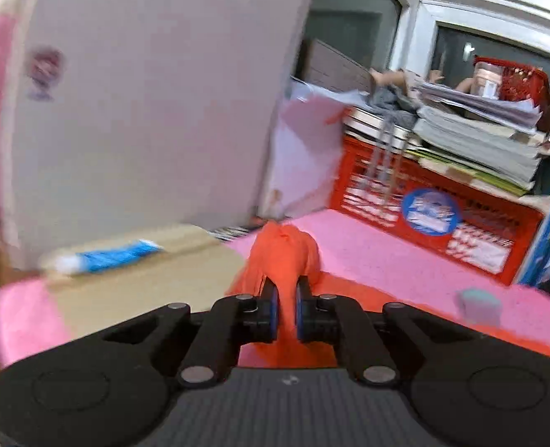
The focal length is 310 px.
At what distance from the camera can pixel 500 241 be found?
389mm

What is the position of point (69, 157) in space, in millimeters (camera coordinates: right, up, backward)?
(-158, 48, -197)

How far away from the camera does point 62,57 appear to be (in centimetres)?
15.8

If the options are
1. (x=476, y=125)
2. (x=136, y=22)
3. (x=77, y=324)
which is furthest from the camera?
(x=476, y=125)

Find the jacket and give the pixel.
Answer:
[286, 256]

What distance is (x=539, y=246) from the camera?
1.185 feet

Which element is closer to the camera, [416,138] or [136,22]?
[136,22]

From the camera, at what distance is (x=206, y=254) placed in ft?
0.884

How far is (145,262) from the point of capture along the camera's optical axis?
231mm

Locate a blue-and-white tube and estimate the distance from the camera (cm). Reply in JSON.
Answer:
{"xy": [103, 258], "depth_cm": 20.5}

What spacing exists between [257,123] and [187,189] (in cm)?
11.5

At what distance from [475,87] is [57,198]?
543mm

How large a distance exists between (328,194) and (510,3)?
62.8 cm

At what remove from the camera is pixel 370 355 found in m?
0.064

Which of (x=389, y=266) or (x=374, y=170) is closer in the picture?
(x=389, y=266)

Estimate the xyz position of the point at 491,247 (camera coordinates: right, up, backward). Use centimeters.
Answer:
(33.7, -4.3, -40.0)

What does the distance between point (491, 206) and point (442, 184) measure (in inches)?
3.48

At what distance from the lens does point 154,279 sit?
0.709 ft

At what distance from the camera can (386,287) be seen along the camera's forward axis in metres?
0.319

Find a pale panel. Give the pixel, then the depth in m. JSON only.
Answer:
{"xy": [145, 86], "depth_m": 0.224}
